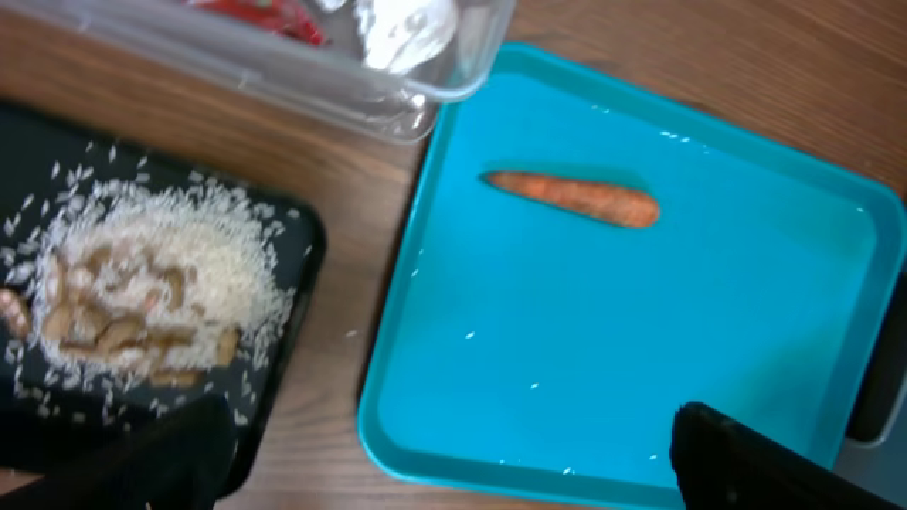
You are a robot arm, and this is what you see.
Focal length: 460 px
[request] If the goal is to move the gripper away from the teal tray near <571, 323>, is the correct sideways direction left or right?
[reply] left
[request] Quick one: is the gripper right or left of the black tray near <43, 140> in the frame?
[reply] right
[request] When the teal tray near <571, 323> is moved to the carrot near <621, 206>, is the motion up or down in the image?
[reply] up
[request] To bring the black tray near <43, 140> to the carrot, should the robot move it toward the left or the right side of the image?
[reply] right
[request] Would the fingertips stop short of the carrot with the gripper advancing 13 centimetres?
[reply] yes
[request] From the black tray near <43, 140>, is the teal tray near <571, 323> down or up in the frame?
[reply] down
